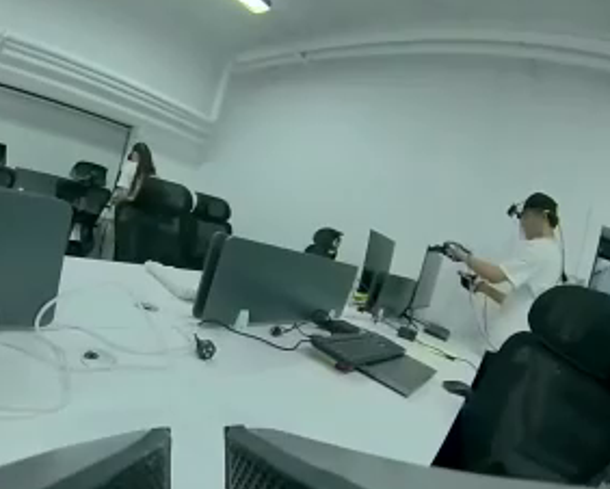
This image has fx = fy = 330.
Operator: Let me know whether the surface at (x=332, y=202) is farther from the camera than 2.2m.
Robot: Yes.
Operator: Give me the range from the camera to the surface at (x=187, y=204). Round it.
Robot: 1.7m.
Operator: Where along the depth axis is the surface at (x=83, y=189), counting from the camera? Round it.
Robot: 2.3m.
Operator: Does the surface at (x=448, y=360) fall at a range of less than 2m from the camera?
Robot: Yes.
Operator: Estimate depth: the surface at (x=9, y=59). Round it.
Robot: 1.9m.
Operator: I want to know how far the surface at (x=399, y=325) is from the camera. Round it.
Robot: 1.8m.
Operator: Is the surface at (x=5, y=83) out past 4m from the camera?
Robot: No.
